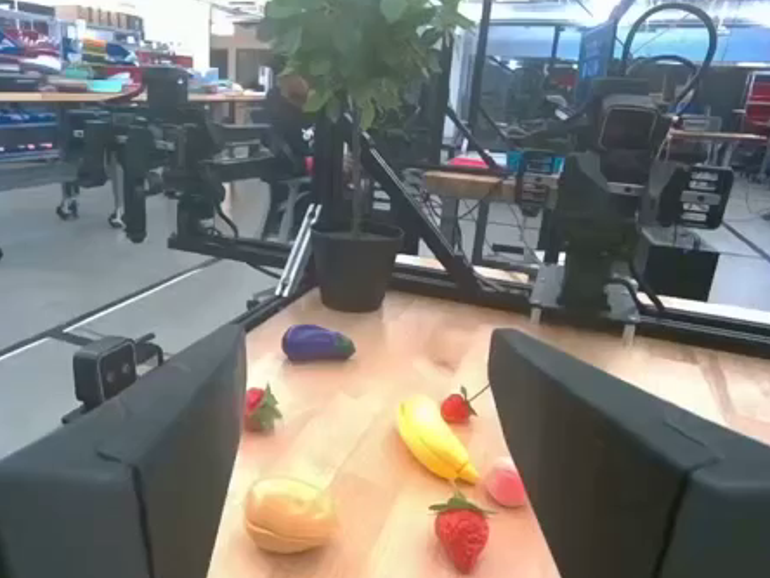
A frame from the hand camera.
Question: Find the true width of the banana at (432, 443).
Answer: About 32 mm

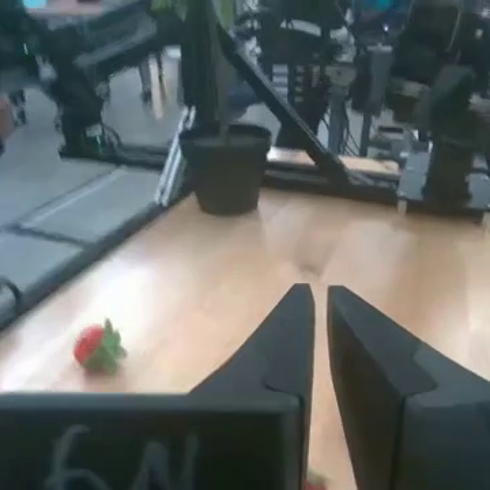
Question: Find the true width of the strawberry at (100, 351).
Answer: About 33 mm

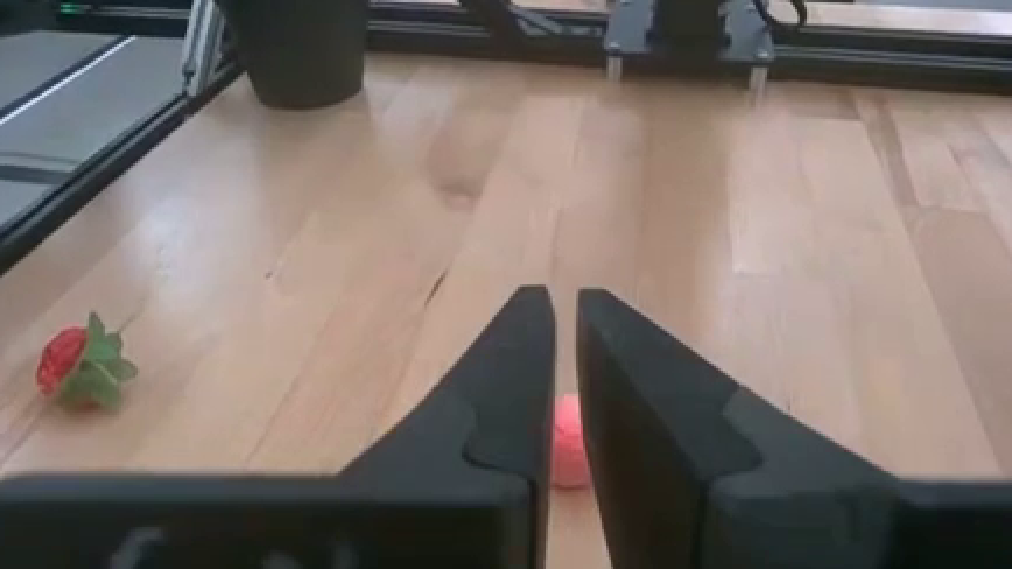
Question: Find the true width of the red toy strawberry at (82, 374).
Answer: About 35 mm

